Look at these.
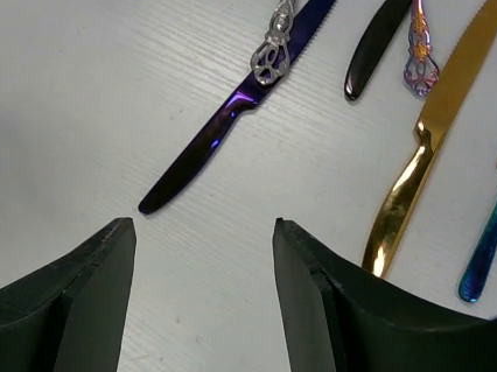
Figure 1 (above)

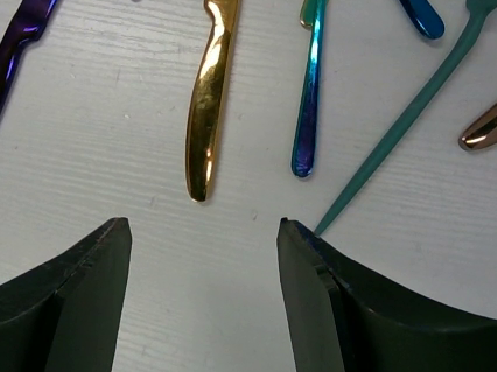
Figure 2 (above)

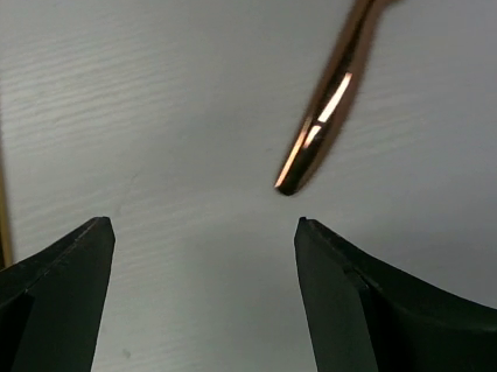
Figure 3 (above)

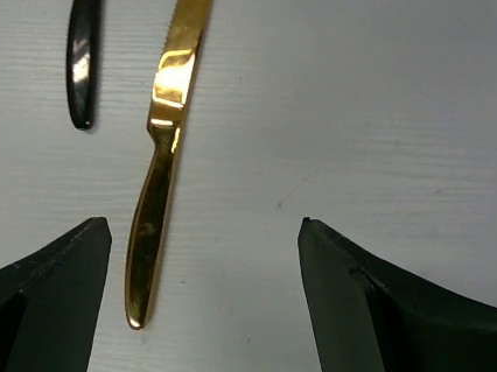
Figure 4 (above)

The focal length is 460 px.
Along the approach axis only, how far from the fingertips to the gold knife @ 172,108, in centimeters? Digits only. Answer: 9.4
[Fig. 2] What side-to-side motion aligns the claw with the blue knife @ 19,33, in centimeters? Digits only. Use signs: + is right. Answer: -10.3
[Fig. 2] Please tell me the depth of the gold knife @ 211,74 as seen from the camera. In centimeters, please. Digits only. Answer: 23.8
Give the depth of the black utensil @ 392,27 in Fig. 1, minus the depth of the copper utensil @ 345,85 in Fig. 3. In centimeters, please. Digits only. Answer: 8.4
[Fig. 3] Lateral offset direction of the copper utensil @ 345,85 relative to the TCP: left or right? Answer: right
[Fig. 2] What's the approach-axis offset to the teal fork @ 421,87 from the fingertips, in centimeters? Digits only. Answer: 9.3
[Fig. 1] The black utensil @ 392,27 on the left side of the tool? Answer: No
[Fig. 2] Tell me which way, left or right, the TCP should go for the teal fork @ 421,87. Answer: right
